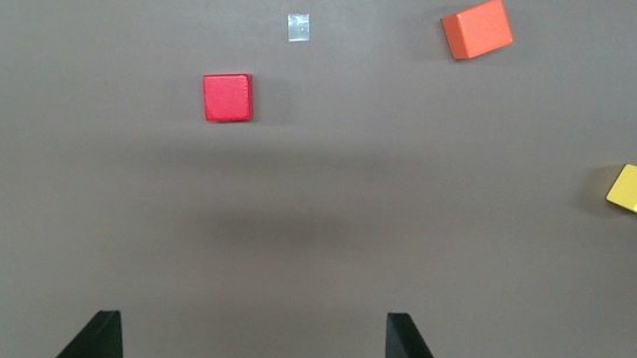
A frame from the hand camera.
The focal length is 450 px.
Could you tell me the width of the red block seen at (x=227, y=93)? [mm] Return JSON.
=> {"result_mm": 52}
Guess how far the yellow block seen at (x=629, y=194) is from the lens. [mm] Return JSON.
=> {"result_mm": 527}
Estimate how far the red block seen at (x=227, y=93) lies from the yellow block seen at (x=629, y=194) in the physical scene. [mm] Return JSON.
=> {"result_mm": 486}
